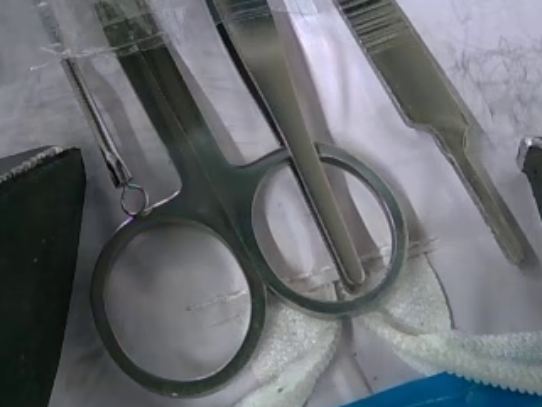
(1) what is distance of the spot at pixel (x=108, y=65) to the camera
Solution: Roughly 10.9 centimetres.
(2) Tell me the distance from the viewpoint to the spot at pixel (x=490, y=254).
Solution: Roughly 10.1 centimetres.
(3) Measure the spot at pixel (x=394, y=98) to the spot at pixel (x=510, y=272), straight line.
Solution: Roughly 3.2 centimetres.
(4) Tell me the distance between the spot at pixel (x=218, y=311) and the spot at pixel (x=135, y=362).
Solution: Roughly 1.3 centimetres.
